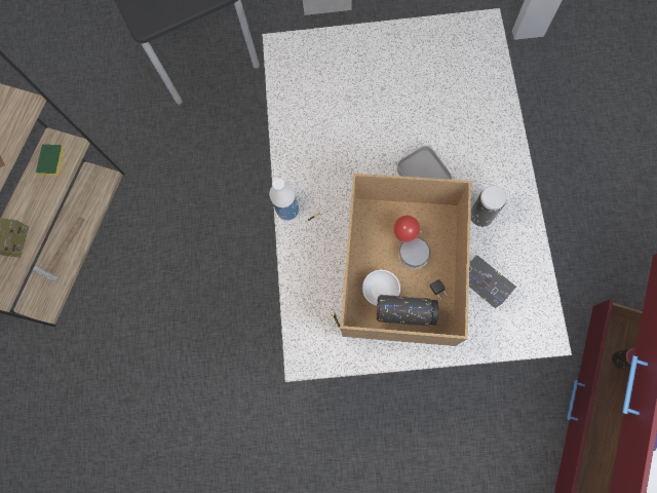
Tell me the distance from the viewpoint to the can at (x=414, y=254). I need it in meters.
I'd say 1.50 metres.
Guess how far the box at (x=489, y=282) is from the lens. I need it in meters.
I'd say 1.43 metres.
Not the pixel distance, the real one: how far is the box at (x=489, y=282) from the bowl at (x=380, y=286)? I need it in meters.
approx 0.29 metres
What is the depth value of the bowl at (x=380, y=286)? I need it in meters.
Depth: 1.51 metres.
The jar at (x=407, y=310) is how far from the can at (x=414, y=254)? I need it in meters.
I get 0.18 metres.
Give me the range from the camera to the surface at (x=105, y=127). I need it in meters.
Somewhere near 2.45 metres.
How far is the surface at (x=381, y=230) from me, looking through this camera? I need it in meters.
The camera is 1.56 metres from the surface at (x=381, y=230).
What's the spatial distance between the surface at (x=213, y=351) and the surface at (x=466, y=371)? I need it in meters.
roughly 0.97 metres
